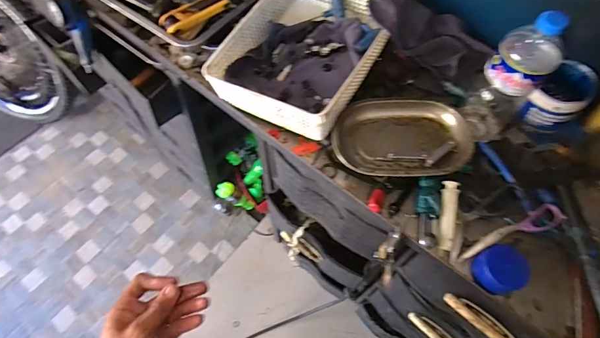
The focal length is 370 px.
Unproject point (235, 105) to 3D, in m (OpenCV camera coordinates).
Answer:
(-0.117, -0.116, 0.666)

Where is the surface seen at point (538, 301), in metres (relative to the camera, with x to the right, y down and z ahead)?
(0.353, 0.195, 0.551)

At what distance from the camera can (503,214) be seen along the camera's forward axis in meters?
0.595

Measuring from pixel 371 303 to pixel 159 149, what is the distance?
99.9 cm

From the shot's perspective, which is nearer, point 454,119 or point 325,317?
point 454,119

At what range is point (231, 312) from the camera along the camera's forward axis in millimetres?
1337

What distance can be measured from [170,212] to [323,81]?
101.0 centimetres

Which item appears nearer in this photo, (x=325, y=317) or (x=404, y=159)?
(x=404, y=159)

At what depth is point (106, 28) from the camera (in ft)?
2.686

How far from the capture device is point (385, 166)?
23.92 inches

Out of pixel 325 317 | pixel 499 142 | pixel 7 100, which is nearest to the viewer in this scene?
pixel 499 142

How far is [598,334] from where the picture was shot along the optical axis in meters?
0.514

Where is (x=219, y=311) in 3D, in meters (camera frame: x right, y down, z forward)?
(-0.287, 0.506, 1.330)

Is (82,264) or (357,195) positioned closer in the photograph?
(357,195)

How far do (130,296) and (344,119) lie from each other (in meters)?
0.414

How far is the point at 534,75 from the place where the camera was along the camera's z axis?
0.490 m

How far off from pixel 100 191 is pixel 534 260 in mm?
1515

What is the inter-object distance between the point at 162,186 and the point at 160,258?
29.1 cm

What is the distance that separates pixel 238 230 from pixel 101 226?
0.539 metres

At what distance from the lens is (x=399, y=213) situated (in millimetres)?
603

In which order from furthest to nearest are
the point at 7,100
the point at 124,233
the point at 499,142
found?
the point at 7,100 > the point at 124,233 > the point at 499,142

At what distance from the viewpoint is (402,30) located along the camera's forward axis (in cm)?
65.6

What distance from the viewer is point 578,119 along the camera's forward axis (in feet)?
2.186
